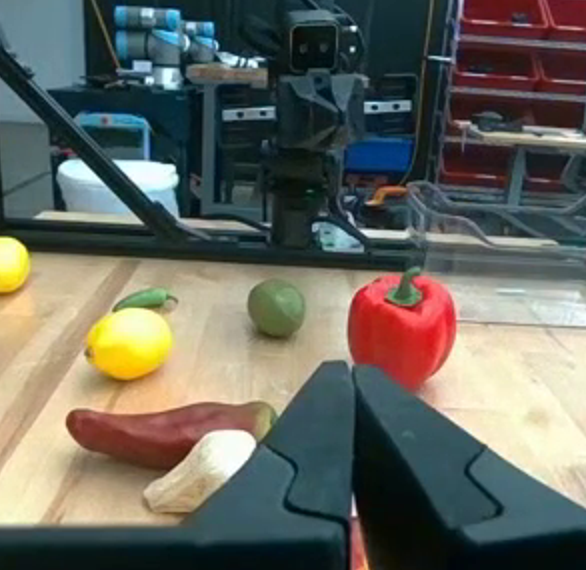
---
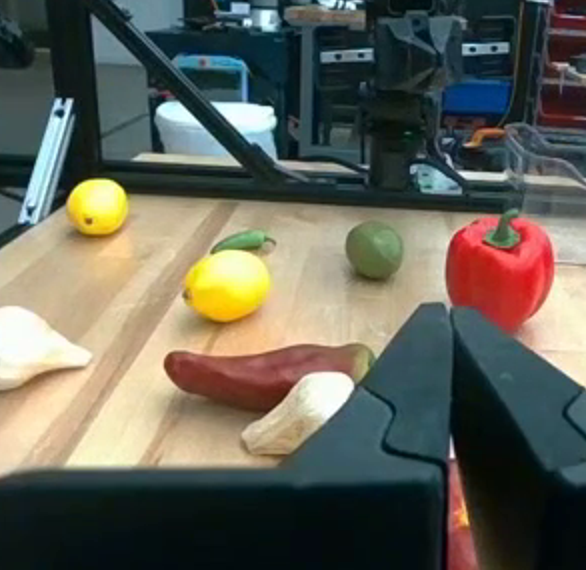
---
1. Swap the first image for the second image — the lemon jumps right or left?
Right
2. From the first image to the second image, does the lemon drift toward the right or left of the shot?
Right
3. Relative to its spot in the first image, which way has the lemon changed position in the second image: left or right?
Right
